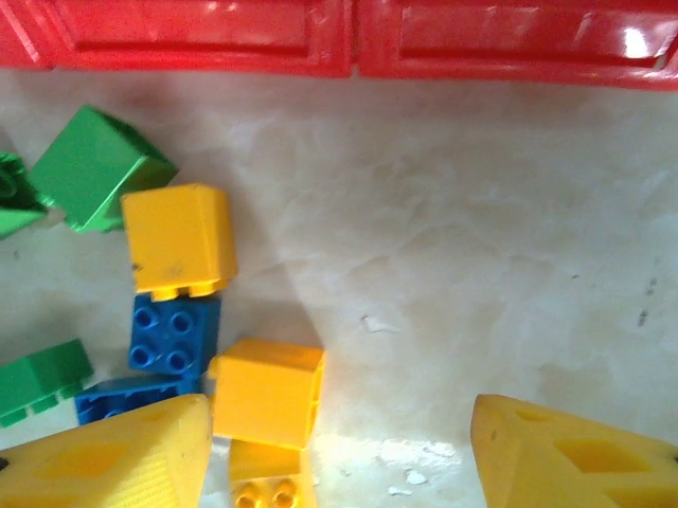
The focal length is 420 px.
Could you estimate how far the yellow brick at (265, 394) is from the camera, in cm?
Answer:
about 15.9 cm
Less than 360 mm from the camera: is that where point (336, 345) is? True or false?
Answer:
true
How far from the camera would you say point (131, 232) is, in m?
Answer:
about 0.160 m
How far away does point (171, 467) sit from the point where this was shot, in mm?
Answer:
about 73 mm
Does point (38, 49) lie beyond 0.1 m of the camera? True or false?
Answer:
true
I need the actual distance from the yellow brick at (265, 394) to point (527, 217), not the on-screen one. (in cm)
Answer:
about 13.1 cm
